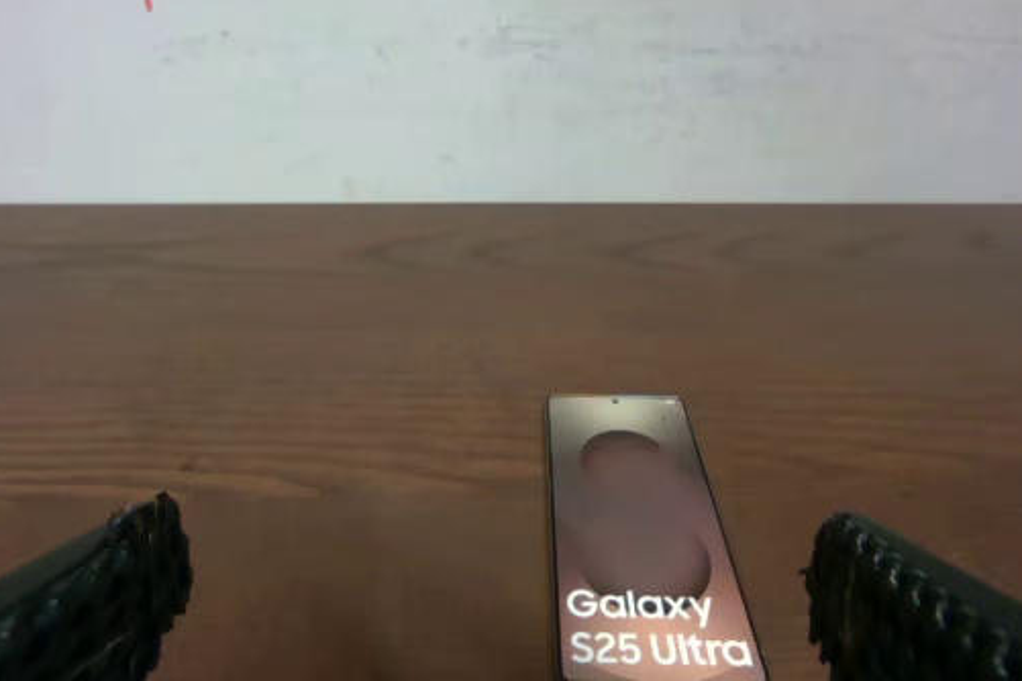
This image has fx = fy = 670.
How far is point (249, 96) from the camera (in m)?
0.54
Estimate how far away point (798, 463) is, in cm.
34.4
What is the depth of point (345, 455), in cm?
33.9
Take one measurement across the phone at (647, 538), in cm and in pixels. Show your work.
Actual span ≈ 7.6 cm
Endpoints: (551, 542), (722, 535)
Apparent span = sqrt((722 - 551)^2 + (542 - 535)^2) = 171 px
